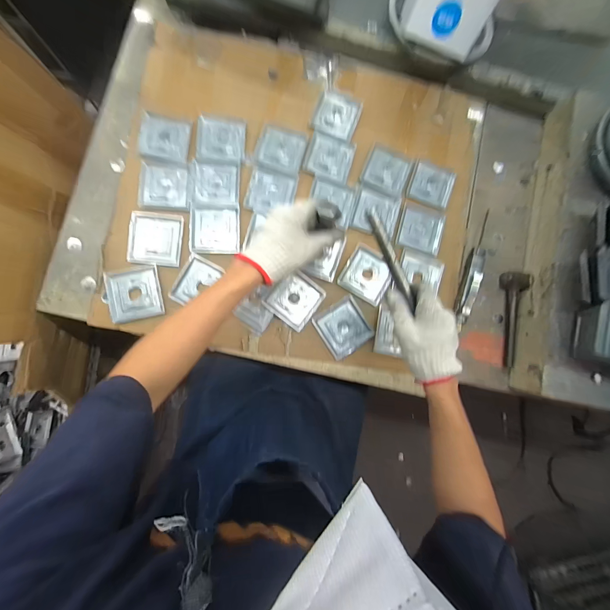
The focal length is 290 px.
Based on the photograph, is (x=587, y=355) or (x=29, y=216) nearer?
(x=587, y=355)

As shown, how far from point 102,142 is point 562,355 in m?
0.922

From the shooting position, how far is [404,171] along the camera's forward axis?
0.590 meters

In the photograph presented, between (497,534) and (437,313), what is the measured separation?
0.273m

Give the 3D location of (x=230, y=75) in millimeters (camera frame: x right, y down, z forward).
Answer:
(-147, -457, 567)

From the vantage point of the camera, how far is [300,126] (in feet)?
1.903

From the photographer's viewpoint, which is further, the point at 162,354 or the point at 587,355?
the point at 587,355

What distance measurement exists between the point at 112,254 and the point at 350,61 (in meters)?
0.620

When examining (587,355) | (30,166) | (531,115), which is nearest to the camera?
(587,355)

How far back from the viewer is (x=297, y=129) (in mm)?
577

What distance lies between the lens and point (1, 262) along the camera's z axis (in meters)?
0.512

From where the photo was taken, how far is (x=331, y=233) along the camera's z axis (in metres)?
0.414

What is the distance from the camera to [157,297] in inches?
20.29

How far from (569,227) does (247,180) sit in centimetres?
61.7

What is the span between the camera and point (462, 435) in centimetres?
38.1

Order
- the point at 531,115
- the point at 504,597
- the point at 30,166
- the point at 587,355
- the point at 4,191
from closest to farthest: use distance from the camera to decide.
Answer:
the point at 504,597
the point at 587,355
the point at 4,191
the point at 30,166
the point at 531,115

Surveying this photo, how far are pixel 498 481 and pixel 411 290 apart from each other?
151.8cm

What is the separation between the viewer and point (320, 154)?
22.54 inches

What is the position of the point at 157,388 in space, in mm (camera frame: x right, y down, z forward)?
(-181, 102, 350)

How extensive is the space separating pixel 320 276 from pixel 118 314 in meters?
0.371

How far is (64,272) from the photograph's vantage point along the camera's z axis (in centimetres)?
51.0

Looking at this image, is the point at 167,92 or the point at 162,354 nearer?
the point at 162,354

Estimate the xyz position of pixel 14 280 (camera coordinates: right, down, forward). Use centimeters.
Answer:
(-54.3, -4.6, 53.4)
